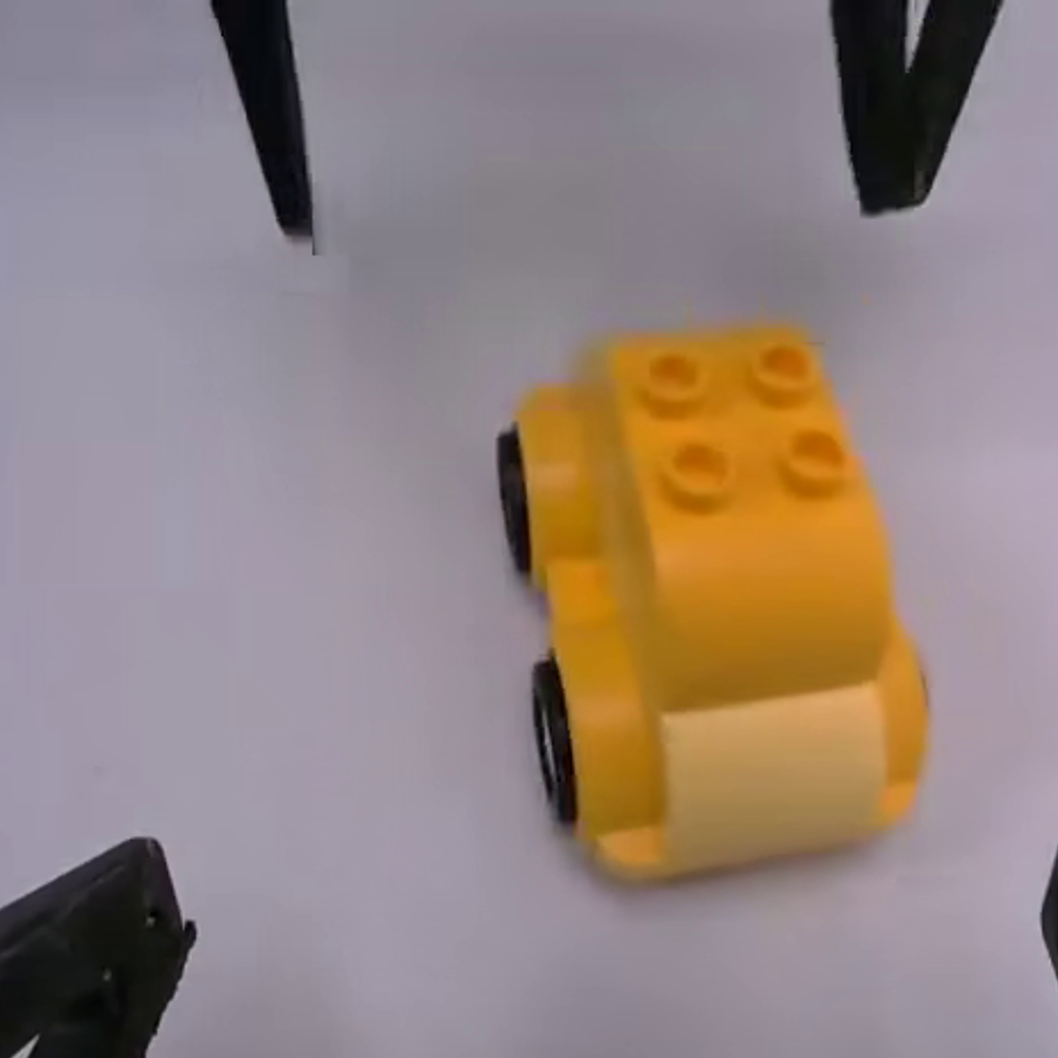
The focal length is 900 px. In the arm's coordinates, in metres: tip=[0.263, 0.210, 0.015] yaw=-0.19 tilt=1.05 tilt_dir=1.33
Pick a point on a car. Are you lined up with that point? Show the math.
Car: pixel (753, 582)
Going straight down, the gripper lands at: (584, 975)
Error right in the picture ≈ 0.020 m
Error up in the picture ≈ 0.041 m
Picture right, in the arm's axes = (cos(yaw), sin(yaw)) = (cos(-0.19), sin(-0.19)) = (0.982, -0.189)
Picture up, in the arm's axes = (-sin(yaw), cos(yaw)) = (0.189, 0.982)
Move = error right · picture right + error up · picture up = 0.020 · (0.982, -0.189) + 0.041 · (0.189, 0.982) = (0.027, 0.036) m
Target = tip + move = (0.263, 0.210) + (0.027, 0.036) = (0.290, 0.246) m
Distance to move = √(0.027² + 0.036²) = 0.045 m
Lined up (within 0.02 m)? 0.045 ≥ 0.02, so no
